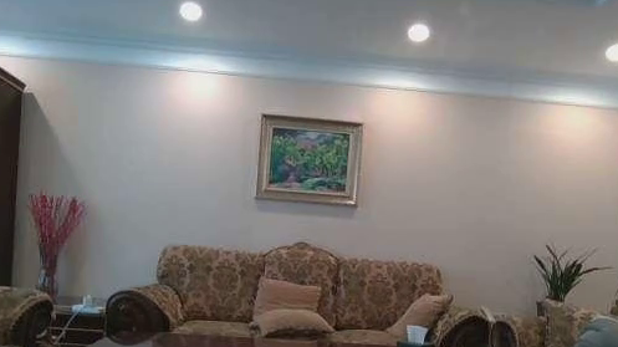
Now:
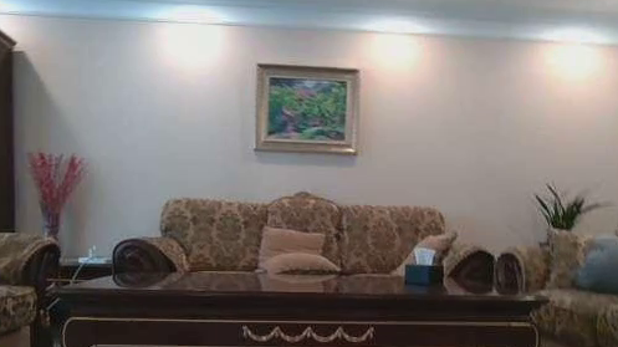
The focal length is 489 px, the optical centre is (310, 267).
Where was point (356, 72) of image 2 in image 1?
[359, 126]
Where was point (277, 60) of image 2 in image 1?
[282, 111]
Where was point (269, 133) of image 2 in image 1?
[270, 182]
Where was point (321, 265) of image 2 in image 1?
[314, 324]
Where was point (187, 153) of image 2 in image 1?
[187, 199]
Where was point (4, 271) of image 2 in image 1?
out of view
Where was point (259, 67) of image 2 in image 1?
[263, 117]
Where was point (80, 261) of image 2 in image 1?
[73, 309]
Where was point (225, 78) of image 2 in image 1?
[229, 127]
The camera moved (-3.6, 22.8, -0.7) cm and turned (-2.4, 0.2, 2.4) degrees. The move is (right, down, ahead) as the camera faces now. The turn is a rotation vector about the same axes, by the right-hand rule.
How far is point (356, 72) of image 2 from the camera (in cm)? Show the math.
Match in image 1: (359, 126)
Lens distortion: small
Corrected for the turn = (359, 126) rotated by (2.4, -0.2, -2.4) degrees = (351, 102)
Disparity in y = 102 − 72 = 30 px
Pixels from centre = 102 − 267 = -165 px
Depth = (focal length × move down − pixels from centre × move ahead) ÷ disparity = (489 × 22.8 − (-165) × (-0.7)) ÷ 30 = (11149.2 − 115.5) ÷ 30 = 11033.7 ÷ 30 = 367.8 cm
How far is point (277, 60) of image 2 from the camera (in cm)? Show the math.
Match in image 1: (282, 111)
Lens distortion: small
Corrected for the turn = (282, 111) rotated by (2.4, -0.2, -2.4) degrees = (273, 89)
Disparity in y = 89 − 60 = 29 px
Pixels from centre = 89 − 267 = -178 px
Depth = (focal length × move down − pixels from centre × move ahead) ÷ disparity = (489 × 22.8 − (-178) × (-0.7)) ÷ 29 = (11149.2 − 124.6) ÷ 29 = 11024.6 ÷ 29 = 380.2 cm
